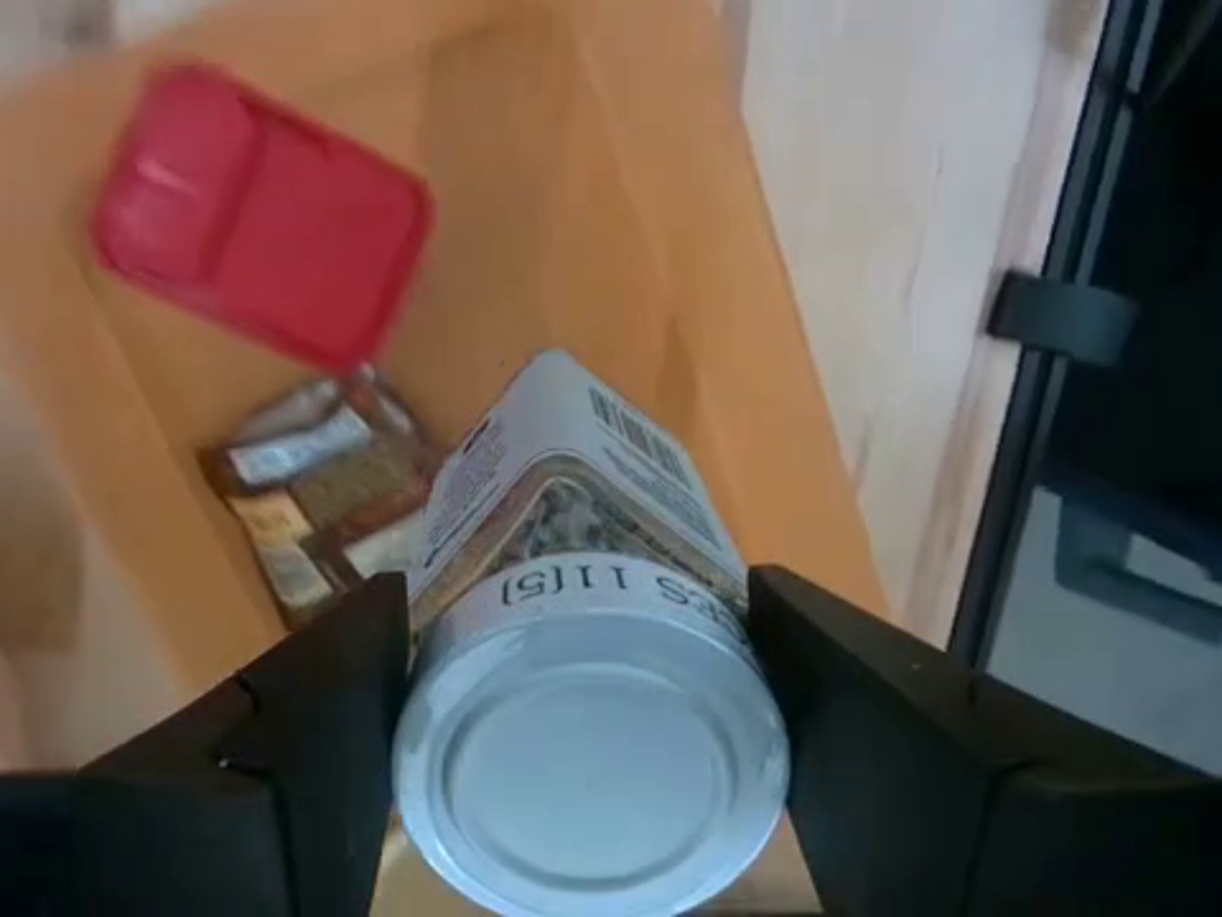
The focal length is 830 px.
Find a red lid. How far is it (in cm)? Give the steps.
Pixel: (258, 220)
Opposite edges: (118, 149), (403, 291)
Apparent size = sqrt((403 - 118)**2 + (291 - 149)**2) = 318 px
True size ~ 6.4 cm
Depth = focal length * true size / apparent size = 830 * 6.4 / 318 = 16.7 cm
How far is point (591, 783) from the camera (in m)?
0.092
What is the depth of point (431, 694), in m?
0.090
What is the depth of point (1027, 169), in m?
0.302
